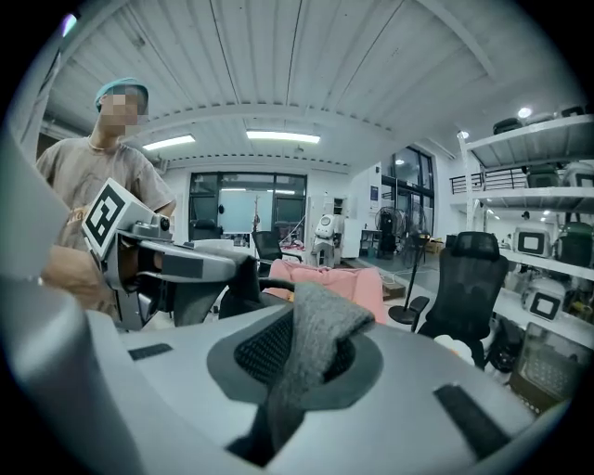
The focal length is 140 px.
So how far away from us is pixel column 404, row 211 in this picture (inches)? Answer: 168.2 in.
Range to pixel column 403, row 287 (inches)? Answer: Pixel column 403, row 287 sits about 77.1 in away.
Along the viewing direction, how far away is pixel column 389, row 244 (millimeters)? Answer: 4100 mm, roughly.
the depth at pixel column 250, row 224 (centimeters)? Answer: I'd say 406.9 cm.
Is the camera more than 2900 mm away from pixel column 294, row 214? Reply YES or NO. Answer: YES
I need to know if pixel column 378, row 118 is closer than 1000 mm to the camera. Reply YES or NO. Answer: NO
